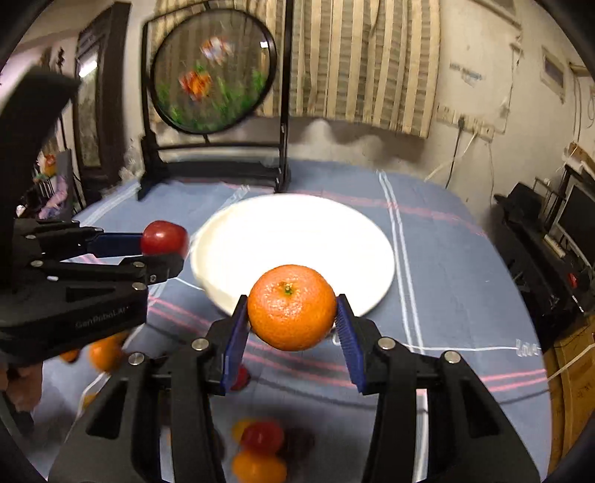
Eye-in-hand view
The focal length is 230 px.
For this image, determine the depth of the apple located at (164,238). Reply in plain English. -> I'd say 14.7 cm.
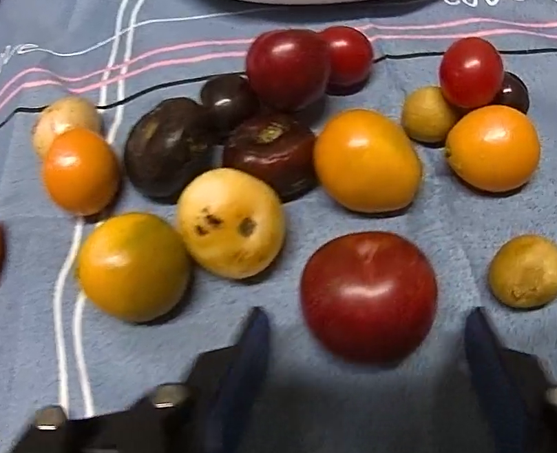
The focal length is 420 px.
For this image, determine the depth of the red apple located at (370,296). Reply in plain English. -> I'd say 10.9 cm.
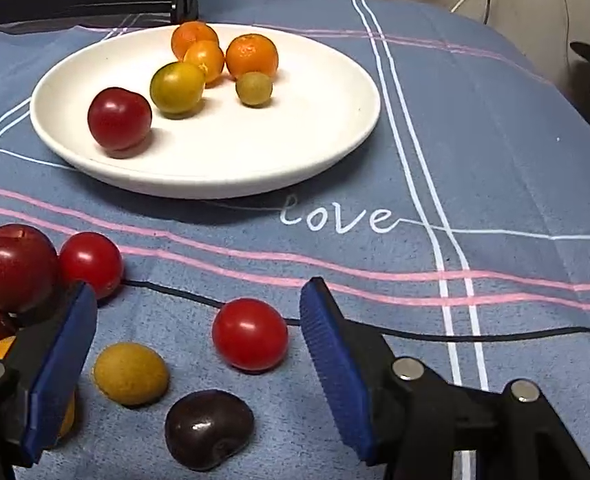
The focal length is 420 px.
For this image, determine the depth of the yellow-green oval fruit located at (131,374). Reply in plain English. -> I'd say 14.2 cm.
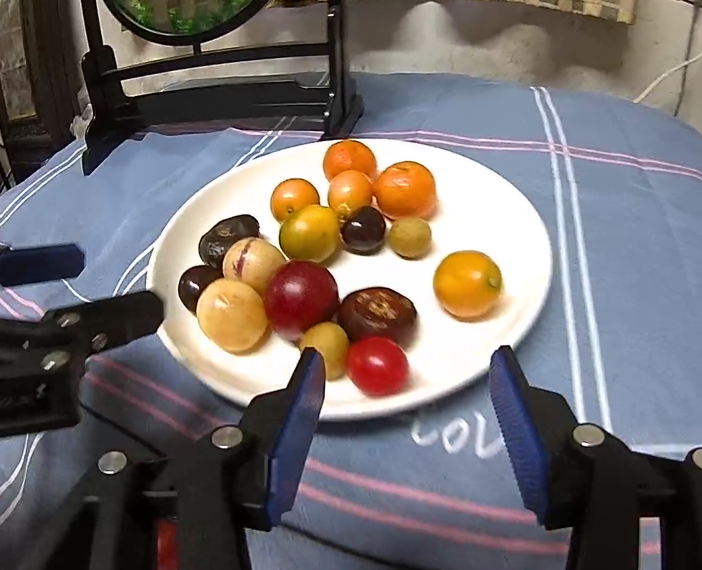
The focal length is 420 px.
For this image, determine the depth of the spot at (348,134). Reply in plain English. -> I'd say 41.1 cm.
